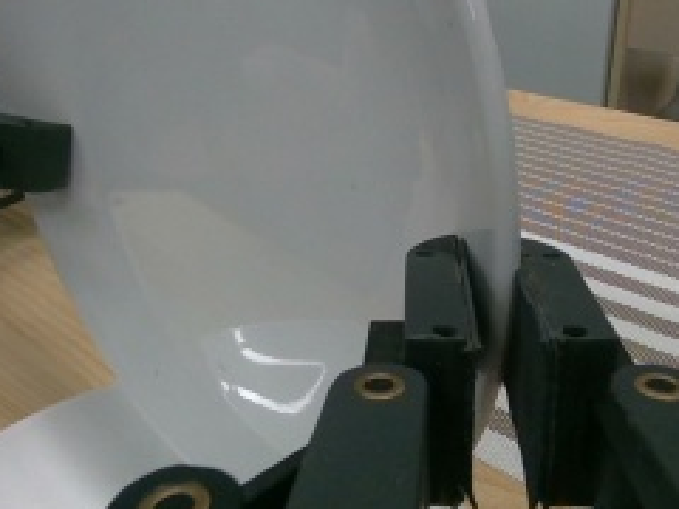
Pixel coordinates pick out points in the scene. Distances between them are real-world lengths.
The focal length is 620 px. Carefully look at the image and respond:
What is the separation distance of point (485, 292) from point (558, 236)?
0.27m

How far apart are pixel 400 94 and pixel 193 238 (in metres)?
0.10

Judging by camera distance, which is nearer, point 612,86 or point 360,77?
point 360,77

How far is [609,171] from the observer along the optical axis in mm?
395

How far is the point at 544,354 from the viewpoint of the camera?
0.07 metres

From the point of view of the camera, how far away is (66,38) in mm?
201

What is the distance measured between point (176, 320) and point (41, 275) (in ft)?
0.67

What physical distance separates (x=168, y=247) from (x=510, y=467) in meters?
0.14

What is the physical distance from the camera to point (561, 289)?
8.1cm

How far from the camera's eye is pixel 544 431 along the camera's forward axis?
73 mm

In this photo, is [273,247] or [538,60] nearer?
[273,247]

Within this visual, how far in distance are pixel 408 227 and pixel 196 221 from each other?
90mm

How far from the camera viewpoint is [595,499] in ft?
0.24

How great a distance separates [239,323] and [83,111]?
85 mm

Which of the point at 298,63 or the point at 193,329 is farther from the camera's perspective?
the point at 193,329

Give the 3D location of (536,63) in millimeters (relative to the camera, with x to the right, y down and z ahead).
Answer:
(523, -508, 1571)

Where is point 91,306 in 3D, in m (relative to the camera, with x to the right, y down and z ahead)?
(-0.083, 0.018, 0.225)

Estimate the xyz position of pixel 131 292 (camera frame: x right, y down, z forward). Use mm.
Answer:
(-68, 13, 217)

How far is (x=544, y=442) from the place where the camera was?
7.4 centimetres

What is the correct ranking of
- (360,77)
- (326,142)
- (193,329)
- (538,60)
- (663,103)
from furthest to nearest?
1. (663,103)
2. (538,60)
3. (193,329)
4. (326,142)
5. (360,77)

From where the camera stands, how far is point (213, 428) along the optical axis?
195 mm

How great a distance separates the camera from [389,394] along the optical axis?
0.221 ft

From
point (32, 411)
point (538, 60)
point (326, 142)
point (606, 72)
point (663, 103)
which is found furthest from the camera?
point (663, 103)
